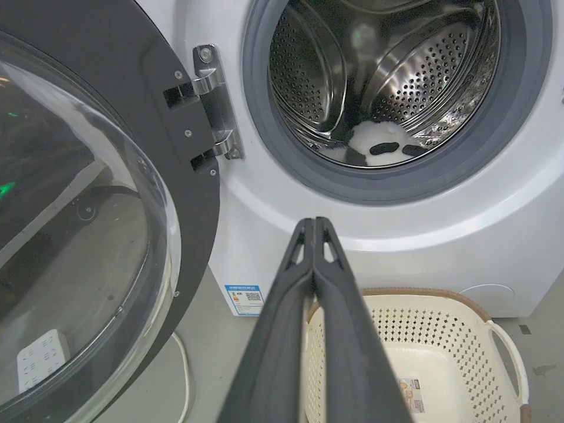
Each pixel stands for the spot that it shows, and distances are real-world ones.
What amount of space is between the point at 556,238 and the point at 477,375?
267mm

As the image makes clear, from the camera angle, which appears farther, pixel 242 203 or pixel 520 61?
pixel 242 203

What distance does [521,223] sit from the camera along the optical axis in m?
0.403

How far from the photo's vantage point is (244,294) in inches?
23.99

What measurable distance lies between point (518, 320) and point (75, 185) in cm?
81.1

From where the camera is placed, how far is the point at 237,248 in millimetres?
536

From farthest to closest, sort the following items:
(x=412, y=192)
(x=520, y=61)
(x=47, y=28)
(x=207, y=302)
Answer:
(x=207, y=302) > (x=412, y=192) > (x=520, y=61) > (x=47, y=28)

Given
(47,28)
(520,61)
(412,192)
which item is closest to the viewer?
(47,28)

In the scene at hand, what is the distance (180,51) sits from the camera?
372mm

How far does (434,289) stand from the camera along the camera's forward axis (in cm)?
50.9

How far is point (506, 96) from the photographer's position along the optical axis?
34.4cm

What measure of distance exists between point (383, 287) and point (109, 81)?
0.486 metres

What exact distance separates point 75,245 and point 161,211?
0.127 meters

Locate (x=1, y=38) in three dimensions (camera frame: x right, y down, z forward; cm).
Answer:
(-20.2, -12.5, 22.2)

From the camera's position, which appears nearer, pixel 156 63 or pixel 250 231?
pixel 156 63

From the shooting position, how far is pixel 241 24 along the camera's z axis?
352mm

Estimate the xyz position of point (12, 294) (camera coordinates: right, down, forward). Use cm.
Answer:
(-26.5, 8.2, 30.0)

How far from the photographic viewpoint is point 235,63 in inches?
14.84

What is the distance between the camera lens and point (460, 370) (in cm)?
49.1

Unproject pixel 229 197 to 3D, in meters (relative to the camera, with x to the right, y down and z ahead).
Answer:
(-0.083, -0.022, 0.478)

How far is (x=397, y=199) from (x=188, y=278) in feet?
1.070

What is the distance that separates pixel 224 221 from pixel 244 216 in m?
0.039

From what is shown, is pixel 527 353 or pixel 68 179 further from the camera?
pixel 527 353
